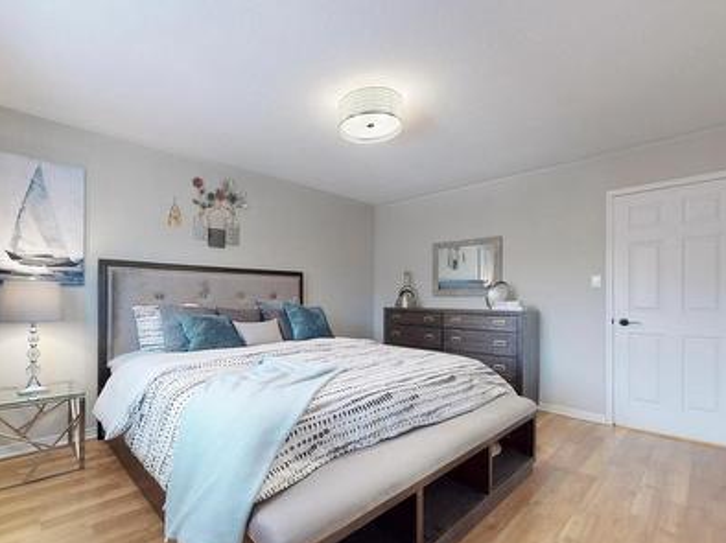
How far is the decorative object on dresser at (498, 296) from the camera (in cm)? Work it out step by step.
Edges: (484, 300), (511, 286)
Actual size ≈ 29.9 cm
Apparent size = √((511 - 484)² + (300 - 286)²) = 30 px
Focal length ≈ 390 px
Distance from the camera = focal length × actual size / apparent size = 390 × 29.9 / 30 = 388.7 cm
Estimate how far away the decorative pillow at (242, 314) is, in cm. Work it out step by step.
Edges: (215, 312), (262, 314)
Actual size ≈ 39.1 cm
Apparent size = √((262 - 215)² + (314 - 312)²) = 47 px
Distance from the camera = focal length × actual size / apparent size = 390 × 39.1 / 47 = 324.4 cm
